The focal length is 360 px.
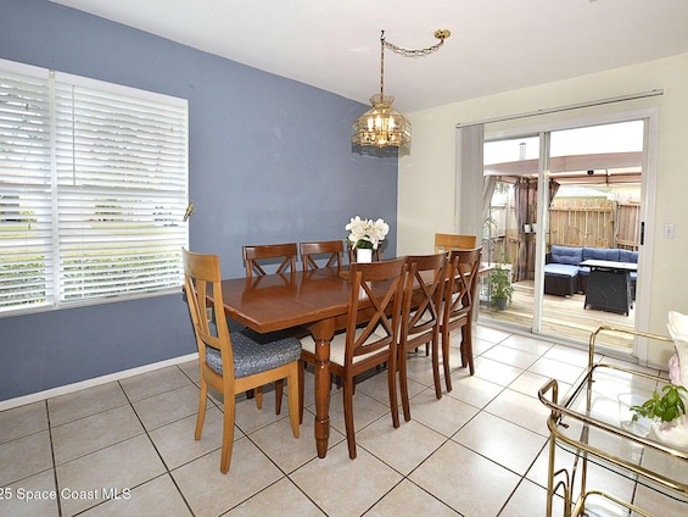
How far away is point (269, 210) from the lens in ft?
11.6

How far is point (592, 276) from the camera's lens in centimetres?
436

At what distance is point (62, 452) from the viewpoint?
1954 mm

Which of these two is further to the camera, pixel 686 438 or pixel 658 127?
pixel 658 127

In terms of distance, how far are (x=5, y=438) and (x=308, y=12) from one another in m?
3.12

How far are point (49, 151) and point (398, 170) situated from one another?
3.65 metres

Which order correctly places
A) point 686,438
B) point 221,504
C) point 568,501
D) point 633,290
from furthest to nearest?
1. point 633,290
2. point 221,504
3. point 568,501
4. point 686,438

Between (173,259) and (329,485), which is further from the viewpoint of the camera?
(173,259)

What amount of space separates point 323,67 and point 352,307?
2472 millimetres

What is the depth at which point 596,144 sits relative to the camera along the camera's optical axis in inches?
134

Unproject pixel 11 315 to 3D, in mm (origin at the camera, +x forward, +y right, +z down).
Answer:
(2276, -2029, 346)

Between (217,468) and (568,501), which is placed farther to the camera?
(217,468)

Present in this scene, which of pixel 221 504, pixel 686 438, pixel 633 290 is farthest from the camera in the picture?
pixel 633 290

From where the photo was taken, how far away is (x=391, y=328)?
6.71 feet

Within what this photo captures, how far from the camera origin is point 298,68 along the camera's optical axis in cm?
332

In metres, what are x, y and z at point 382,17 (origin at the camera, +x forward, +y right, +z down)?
(2.43, 0.27, -1.63)

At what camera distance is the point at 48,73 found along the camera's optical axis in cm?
232

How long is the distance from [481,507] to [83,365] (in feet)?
8.84

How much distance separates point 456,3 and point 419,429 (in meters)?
2.63

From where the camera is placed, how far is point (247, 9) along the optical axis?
237 centimetres

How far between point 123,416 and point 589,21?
13.1 feet

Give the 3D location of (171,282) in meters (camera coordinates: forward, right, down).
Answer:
(2.88, -1.36, 0.19)

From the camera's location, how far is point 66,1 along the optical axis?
7.70 ft
